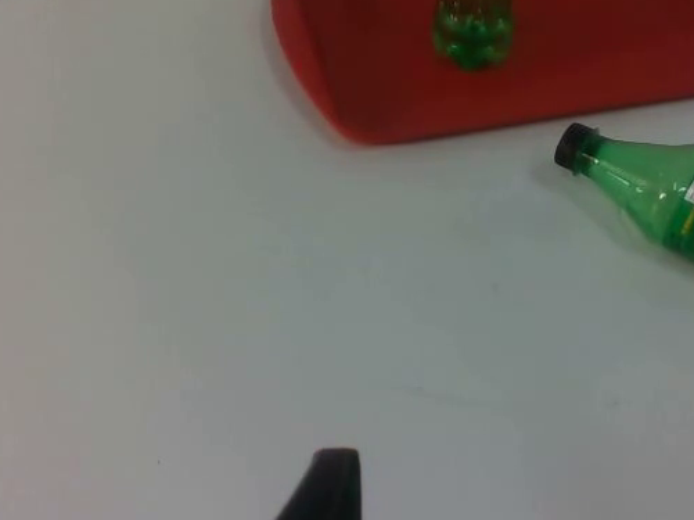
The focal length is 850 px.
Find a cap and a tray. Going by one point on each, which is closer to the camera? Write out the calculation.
Cap: at (571, 144), depth ≈ 53.6 cm
Tray: at (636, 13), depth ≈ 68.5 cm
Depths: 53.6 < 68.5
Closer to the camera: cap
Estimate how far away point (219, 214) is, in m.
0.545
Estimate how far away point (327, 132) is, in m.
0.597
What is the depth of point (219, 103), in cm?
61.6
